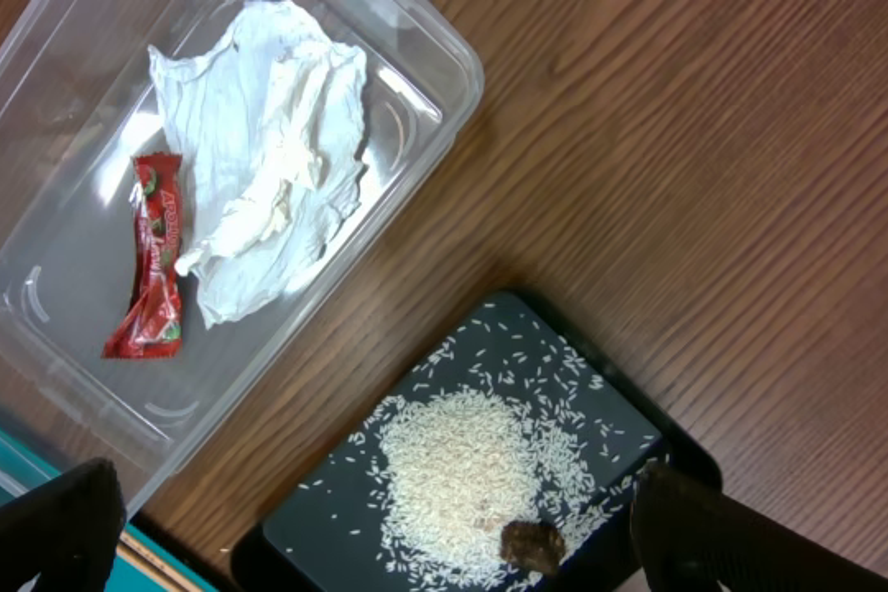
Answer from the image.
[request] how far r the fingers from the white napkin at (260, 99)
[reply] approx. 284 mm
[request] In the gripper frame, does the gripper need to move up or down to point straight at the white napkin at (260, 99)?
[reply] up
